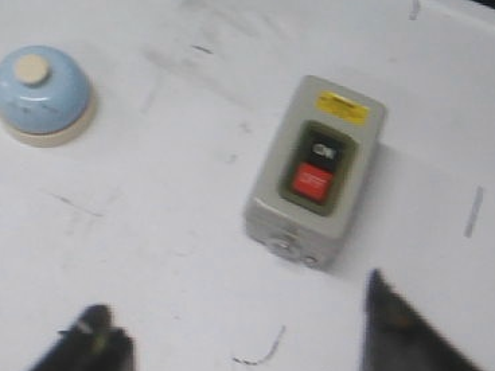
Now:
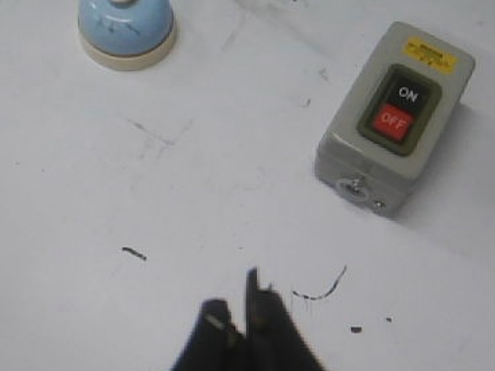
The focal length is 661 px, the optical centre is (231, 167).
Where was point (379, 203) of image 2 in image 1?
[311, 259]
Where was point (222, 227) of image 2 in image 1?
[157, 299]
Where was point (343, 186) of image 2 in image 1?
[273, 244]
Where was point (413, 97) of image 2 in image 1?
[329, 153]
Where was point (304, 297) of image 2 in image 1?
[245, 363]
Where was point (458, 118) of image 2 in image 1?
[379, 159]
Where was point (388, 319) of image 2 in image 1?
out of view
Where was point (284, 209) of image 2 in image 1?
[218, 272]
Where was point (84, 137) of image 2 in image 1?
[7, 222]
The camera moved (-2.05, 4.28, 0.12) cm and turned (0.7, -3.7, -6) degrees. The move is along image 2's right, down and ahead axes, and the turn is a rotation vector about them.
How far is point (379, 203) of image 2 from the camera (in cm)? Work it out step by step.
Same point in image 1: (311, 259)
Lens distortion: small
Corrected for the turn = (311, 259) rotated by (-0.7, 3.7, 6) degrees = (344, 278)
Shift in y = 278 - 203 = 75 px
Pixels from centre = 278 - 167 = 111 px
Depth = (focal length * move down - pixels from centre * move ahead) / shift = (661 * 4.28 - 111 * 0.12) / 75 = (2829.08 - 13.32) / 75 = 2815.76 / 75 = 37.5 cm
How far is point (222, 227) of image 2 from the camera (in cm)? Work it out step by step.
Same point in image 1: (157, 299)
Lens distortion: small
Corrected for the turn = (157, 299) rotated by (-0.7, 3.7, 6) degrees = (186, 300)
Shift in y = 300 - 227 = 73 px
Pixels from centre = 300 - 167 = 133 px
Depth = (focal length * move down - pixels from centre * move ahead) / shift = (661 * 4.28 - 133 * 0.12) / 73 = (2829.08 - 15.96) / 73 = 2813.12 / 73 = 38.5 cm
